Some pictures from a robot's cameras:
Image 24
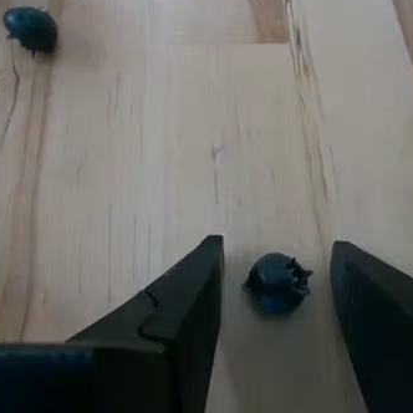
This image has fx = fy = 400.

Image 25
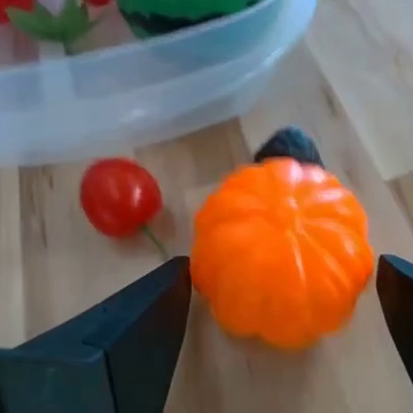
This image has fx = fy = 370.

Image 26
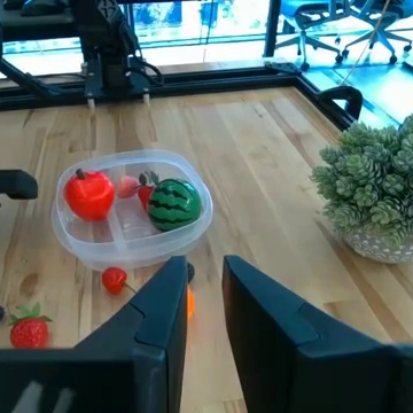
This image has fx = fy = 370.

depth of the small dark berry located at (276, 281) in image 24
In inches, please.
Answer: Seen from the camera, the small dark berry located at (276, 281) in image 24 lies at a depth of 3.9 inches.
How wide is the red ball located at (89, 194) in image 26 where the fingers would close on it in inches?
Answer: The red ball located at (89, 194) in image 26 is approximately 2.2 inches in width.
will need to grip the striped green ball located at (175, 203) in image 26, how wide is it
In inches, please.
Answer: A gripper closing on the striped green ball located at (175, 203) in image 26 needs an opening of about 2.3 inches.
